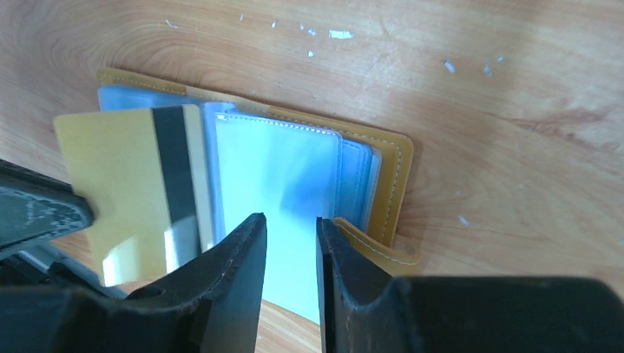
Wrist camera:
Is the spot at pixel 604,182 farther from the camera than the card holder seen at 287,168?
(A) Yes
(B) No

B

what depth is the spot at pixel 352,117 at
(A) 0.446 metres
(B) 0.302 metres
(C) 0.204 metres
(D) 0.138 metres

D

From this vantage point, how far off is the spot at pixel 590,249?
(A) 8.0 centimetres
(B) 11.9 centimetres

B

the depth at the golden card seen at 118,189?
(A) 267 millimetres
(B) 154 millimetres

B

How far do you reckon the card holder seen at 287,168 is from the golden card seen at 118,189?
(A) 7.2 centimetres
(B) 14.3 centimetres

A

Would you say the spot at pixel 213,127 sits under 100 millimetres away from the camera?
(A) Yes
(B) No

B

